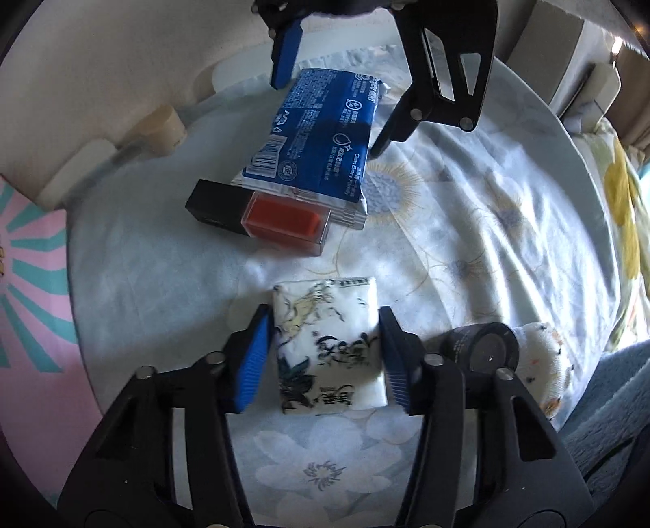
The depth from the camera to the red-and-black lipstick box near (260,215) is 13.5 centimetres.
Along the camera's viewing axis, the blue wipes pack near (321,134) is 15.3 centimetres out.
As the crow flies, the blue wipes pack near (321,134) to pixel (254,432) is 19.5 centimetres.
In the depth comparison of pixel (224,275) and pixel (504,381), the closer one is pixel (504,381).
